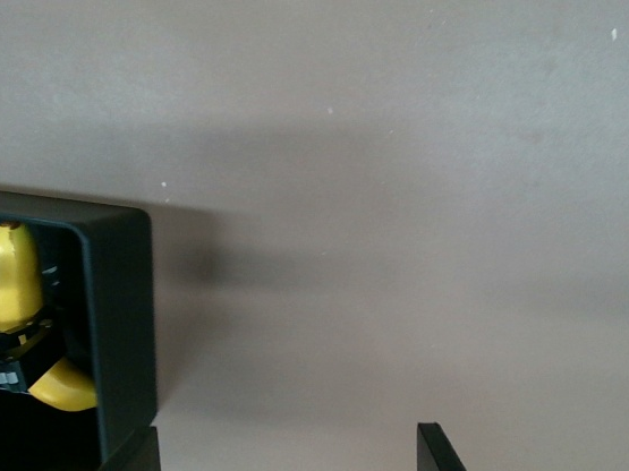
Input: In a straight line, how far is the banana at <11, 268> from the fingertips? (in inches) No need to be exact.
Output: Roughly 12 in.
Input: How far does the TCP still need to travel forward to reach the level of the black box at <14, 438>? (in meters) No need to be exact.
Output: The black box at <14, 438>: 0.24 m.
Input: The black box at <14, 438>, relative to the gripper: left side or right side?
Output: The black box at <14, 438>? left.
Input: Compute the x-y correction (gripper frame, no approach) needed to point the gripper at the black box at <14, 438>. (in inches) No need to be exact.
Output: Move the gripper 11 in to the left and 5 in down.
